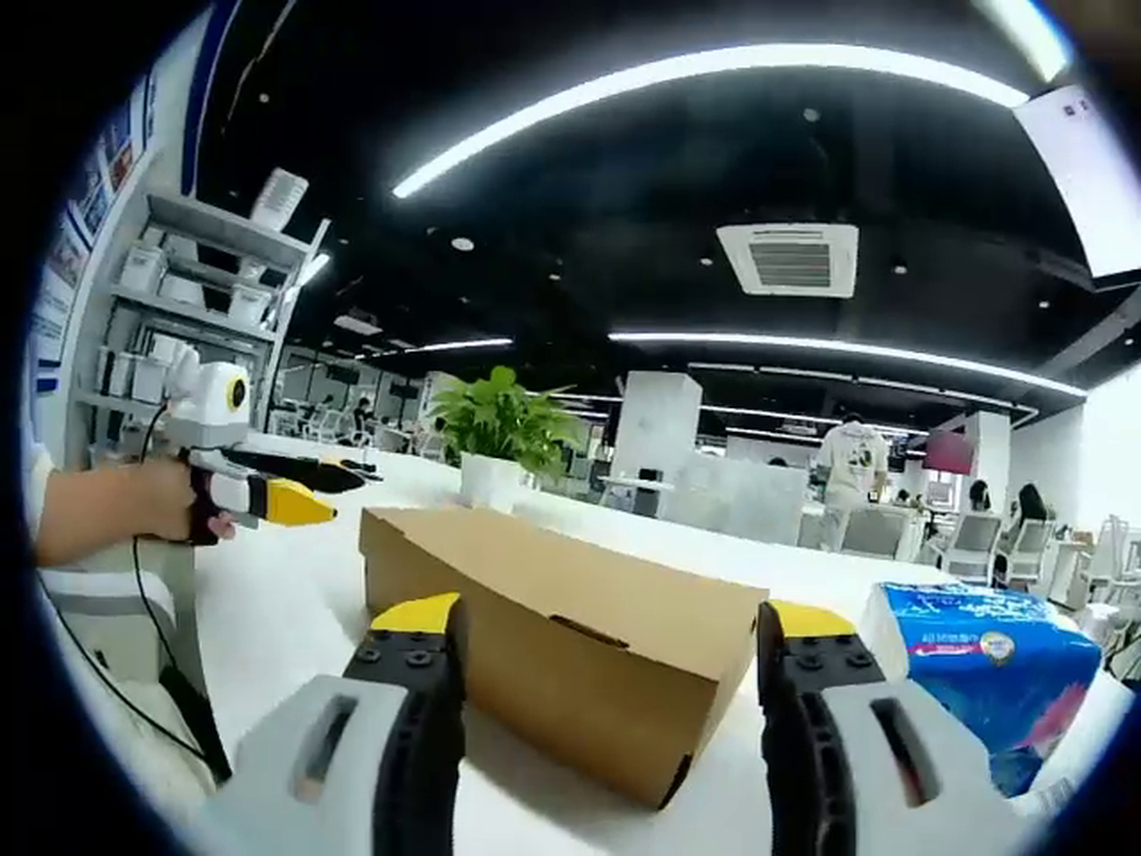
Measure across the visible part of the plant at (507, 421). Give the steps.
Actual size ≈ 17.3 cm
Endpoints: (500, 458), (516, 383)
Size in the image = √((516 - 500)² + (458 - 383)²) = 77 px
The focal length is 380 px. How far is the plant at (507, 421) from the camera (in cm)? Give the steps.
Distance = focal length · actual size / size in the image = 380 · 17.3 / 77 = 85.4 cm
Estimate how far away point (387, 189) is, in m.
2.206
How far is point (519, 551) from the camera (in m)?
0.254
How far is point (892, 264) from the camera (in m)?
1.959
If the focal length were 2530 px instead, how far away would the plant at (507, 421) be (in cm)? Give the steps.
Distance = focal length · actual size / size in the image = 2530 · 17.3 / 77 = 568.4 cm
